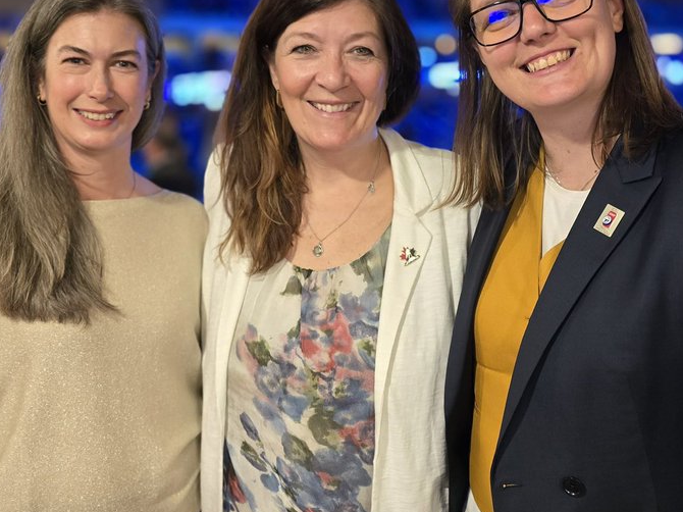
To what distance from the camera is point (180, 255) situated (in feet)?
5.87

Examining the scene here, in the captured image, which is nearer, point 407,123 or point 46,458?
point 46,458

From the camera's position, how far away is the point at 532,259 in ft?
4.83

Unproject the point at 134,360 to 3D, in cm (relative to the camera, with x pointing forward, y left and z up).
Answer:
(167, 37, -18)

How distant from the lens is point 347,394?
162 centimetres

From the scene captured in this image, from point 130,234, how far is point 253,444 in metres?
0.45

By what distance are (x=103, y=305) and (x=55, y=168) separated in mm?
259

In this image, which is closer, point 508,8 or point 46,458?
point 508,8

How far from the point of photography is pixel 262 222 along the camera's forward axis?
1.73 meters

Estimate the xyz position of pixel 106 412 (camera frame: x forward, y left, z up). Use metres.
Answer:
(1.65, 0.41, -0.27)

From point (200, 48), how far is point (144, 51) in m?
9.24

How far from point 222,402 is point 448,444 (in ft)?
1.34

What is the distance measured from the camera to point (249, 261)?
1.71 metres

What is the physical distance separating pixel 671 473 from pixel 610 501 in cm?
9

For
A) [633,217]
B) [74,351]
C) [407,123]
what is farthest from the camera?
[407,123]

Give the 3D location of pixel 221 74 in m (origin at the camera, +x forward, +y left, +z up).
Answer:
(10.31, 1.35, 2.04)

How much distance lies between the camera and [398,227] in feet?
5.35

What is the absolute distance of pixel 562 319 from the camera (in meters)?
1.34

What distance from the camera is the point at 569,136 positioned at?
1445mm

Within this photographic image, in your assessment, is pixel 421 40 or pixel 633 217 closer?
pixel 633 217

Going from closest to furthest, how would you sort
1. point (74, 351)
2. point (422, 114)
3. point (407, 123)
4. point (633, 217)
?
point (633, 217)
point (74, 351)
point (407, 123)
point (422, 114)

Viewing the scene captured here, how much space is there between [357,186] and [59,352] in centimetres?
61

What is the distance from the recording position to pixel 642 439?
1.33 m
